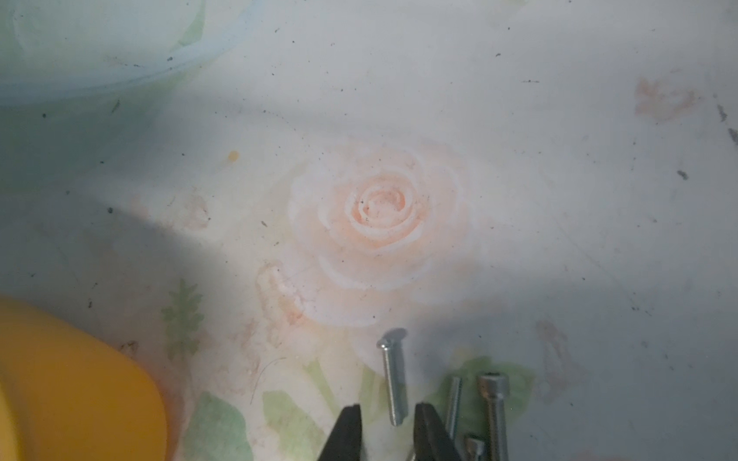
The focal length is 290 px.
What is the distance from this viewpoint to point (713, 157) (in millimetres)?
139

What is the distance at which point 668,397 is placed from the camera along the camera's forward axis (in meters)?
0.11

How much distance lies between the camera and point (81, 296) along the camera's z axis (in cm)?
16.0

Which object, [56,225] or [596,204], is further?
[56,225]

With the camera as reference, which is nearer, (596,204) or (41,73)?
(596,204)

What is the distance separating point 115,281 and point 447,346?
174 millimetres

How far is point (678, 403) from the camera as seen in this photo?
11.3cm

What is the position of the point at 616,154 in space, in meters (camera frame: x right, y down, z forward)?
(0.125, -0.036, 0.145)

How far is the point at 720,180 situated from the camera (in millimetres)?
136

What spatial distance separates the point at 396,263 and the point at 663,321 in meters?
0.12

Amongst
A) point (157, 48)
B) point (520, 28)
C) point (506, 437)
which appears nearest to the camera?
point (506, 437)

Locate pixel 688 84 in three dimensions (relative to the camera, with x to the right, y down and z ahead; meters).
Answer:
(0.166, -0.071, 0.151)

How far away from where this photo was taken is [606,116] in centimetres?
15.2

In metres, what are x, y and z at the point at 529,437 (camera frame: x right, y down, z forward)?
(0.068, 0.081, 0.116)

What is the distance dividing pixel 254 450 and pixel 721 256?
22.7 centimetres

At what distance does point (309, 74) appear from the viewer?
0.18 metres

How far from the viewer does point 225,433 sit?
132 mm

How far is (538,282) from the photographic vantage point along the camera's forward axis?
0.13 m

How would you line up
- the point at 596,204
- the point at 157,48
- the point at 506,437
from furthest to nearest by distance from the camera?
the point at 157,48, the point at 596,204, the point at 506,437

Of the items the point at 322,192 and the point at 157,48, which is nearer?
the point at 322,192

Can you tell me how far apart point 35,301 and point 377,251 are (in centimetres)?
18.5

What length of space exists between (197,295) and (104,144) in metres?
0.11

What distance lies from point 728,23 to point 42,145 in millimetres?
397
